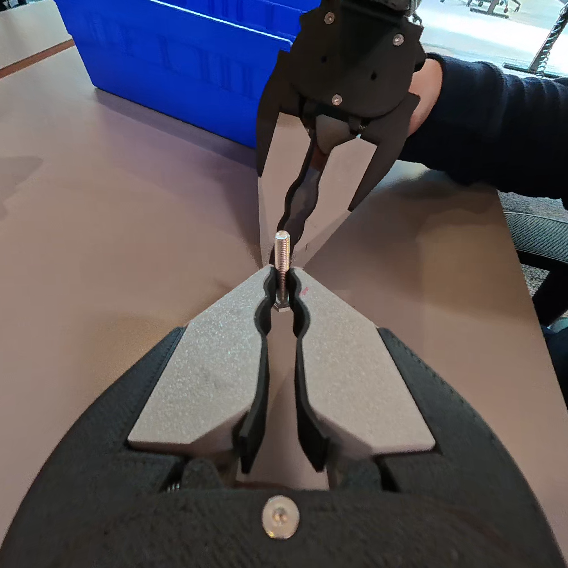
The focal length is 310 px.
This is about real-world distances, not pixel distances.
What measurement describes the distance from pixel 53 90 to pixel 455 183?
18.45 inches

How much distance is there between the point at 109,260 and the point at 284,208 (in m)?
0.130

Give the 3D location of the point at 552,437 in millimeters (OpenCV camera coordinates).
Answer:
(153, 88, 175)

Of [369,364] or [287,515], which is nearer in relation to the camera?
[287,515]

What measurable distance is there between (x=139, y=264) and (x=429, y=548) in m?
0.226

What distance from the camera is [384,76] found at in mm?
183

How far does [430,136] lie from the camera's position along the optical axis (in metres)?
0.290

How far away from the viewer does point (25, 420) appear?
0.154 metres

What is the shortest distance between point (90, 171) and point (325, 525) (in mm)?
332

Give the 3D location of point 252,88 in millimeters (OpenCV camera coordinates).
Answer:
(-28, -173, 290)

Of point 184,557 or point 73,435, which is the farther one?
point 73,435

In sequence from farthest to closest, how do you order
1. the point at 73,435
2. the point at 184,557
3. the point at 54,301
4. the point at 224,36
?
the point at 224,36 > the point at 54,301 > the point at 73,435 > the point at 184,557

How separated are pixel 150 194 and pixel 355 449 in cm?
27.4

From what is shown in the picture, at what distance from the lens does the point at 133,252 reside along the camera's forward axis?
9.18 inches

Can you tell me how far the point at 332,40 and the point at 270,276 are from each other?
151 millimetres

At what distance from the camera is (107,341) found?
0.186 meters

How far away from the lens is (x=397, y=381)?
0.252 ft

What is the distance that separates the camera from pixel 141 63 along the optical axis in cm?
33.2

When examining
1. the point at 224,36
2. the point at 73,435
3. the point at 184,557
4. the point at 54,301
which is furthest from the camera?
the point at 224,36

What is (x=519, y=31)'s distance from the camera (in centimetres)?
415.8

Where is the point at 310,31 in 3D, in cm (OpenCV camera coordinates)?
(1.5, -14.3, 18.7)

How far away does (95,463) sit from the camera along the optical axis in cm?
5.9

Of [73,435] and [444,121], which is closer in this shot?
[73,435]
